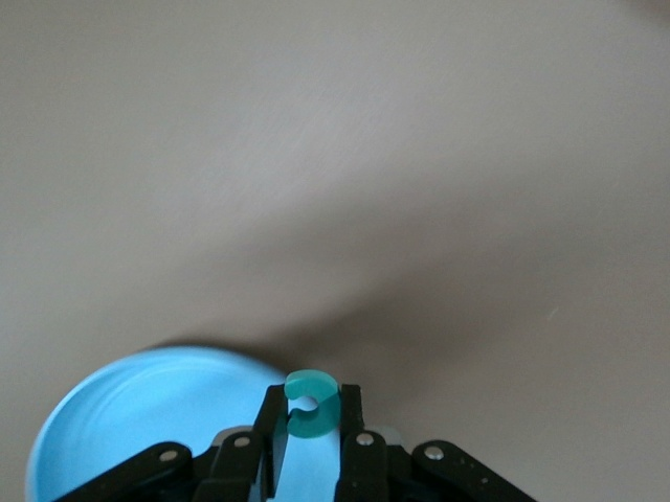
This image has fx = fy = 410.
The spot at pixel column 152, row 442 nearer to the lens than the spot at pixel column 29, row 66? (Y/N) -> N
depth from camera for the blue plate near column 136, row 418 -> Roughly 0.263 meters
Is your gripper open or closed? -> It is closed around a small teal object, which keeps the fingertips slightly apart.
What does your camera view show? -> A black gripper holds a small teal C-shaped object in front of a round blue dish on a plain greyish surface.
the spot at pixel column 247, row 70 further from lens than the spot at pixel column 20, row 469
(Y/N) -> N
